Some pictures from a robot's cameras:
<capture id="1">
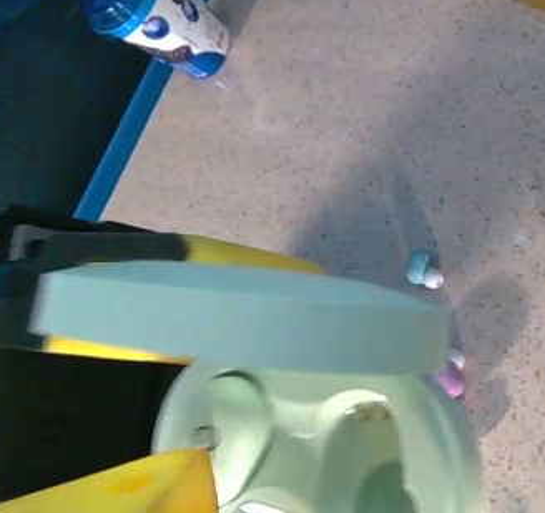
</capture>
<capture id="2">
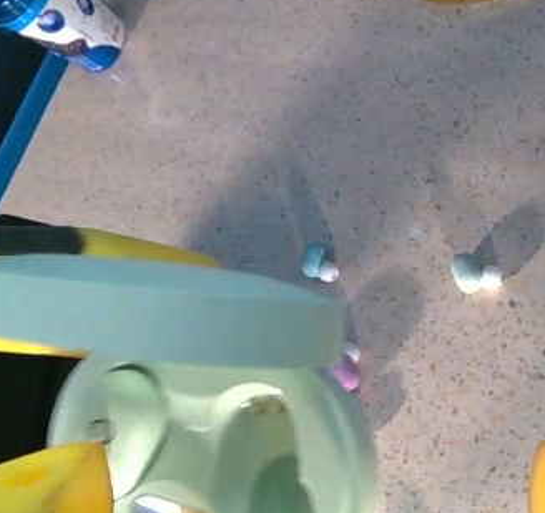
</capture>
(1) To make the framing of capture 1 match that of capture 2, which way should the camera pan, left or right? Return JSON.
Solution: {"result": "right"}
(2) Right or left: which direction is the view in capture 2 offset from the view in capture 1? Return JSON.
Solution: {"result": "right"}
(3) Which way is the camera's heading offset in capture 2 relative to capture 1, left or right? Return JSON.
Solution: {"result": "right"}
